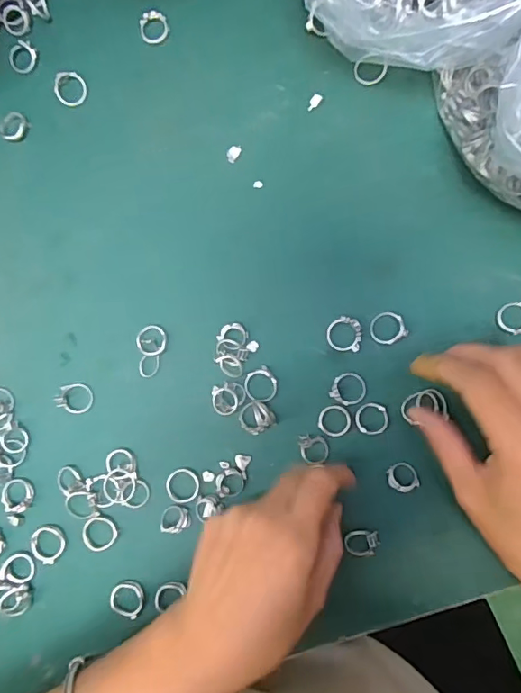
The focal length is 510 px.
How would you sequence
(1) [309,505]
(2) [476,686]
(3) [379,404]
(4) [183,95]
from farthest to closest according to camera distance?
(2) [476,686]
(4) [183,95]
(3) [379,404]
(1) [309,505]

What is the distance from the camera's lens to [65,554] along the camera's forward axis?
1.084 feet

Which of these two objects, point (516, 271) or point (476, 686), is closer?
point (516, 271)

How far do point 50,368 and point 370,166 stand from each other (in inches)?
9.99

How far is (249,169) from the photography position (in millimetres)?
347

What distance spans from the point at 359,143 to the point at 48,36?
23.4 centimetres

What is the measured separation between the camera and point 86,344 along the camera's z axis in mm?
348

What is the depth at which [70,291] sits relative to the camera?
1.149 feet

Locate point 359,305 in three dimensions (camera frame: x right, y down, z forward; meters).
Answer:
(0.063, -0.026, 0.329)

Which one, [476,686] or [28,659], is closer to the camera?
[28,659]

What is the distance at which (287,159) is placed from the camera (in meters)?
0.346

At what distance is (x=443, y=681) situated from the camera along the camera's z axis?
465 mm

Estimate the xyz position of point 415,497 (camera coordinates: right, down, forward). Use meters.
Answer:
(0.096, 0.094, 0.313)

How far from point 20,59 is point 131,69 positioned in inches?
3.22

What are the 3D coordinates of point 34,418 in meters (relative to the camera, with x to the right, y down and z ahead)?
(-0.155, 0.049, 0.342)

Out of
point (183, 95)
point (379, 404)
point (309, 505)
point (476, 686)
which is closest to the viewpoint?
point (309, 505)

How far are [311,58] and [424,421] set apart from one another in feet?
0.822

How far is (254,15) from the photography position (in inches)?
13.98

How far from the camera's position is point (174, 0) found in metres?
0.363

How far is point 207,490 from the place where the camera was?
1.069ft

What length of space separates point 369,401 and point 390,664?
0.641 feet

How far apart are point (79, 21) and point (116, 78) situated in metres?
0.053

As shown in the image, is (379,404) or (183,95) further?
(183,95)
